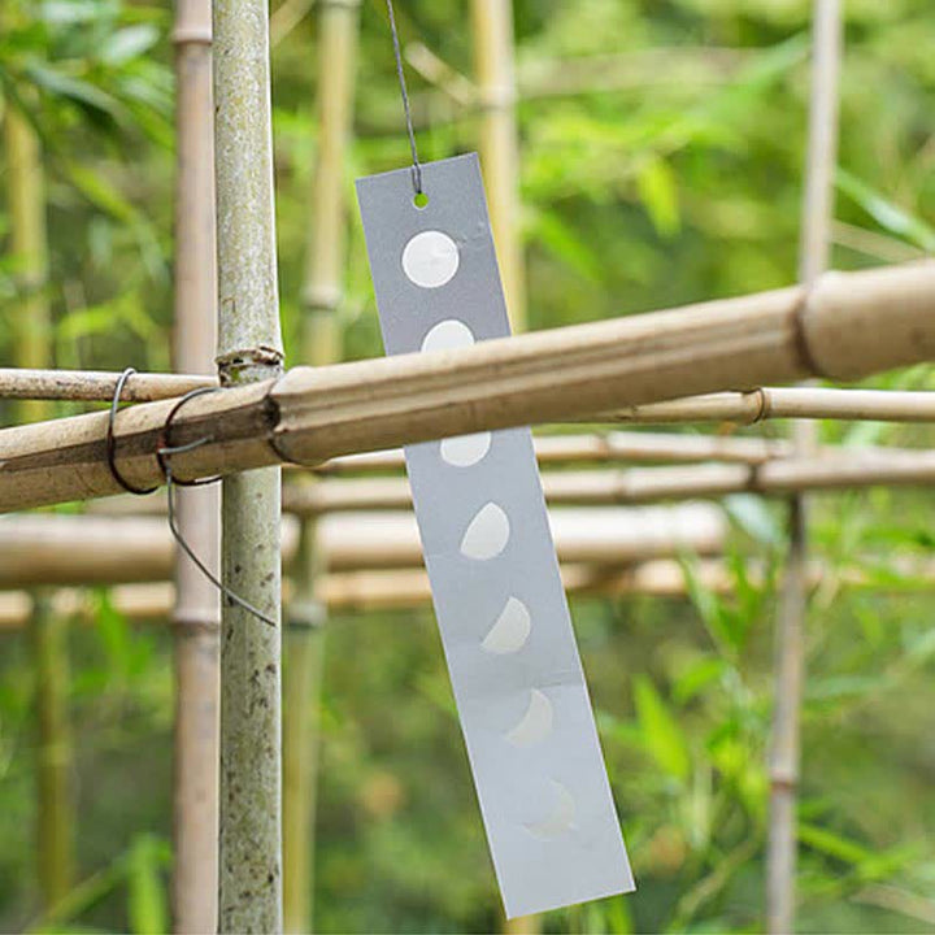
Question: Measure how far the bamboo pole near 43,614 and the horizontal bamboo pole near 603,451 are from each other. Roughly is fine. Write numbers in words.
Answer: thirteen inches

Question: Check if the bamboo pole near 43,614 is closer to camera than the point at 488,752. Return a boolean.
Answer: false

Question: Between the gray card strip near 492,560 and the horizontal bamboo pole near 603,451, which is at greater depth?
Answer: the horizontal bamboo pole

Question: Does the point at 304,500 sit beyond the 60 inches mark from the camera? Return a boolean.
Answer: false

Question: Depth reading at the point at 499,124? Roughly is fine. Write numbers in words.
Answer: thirty-one inches

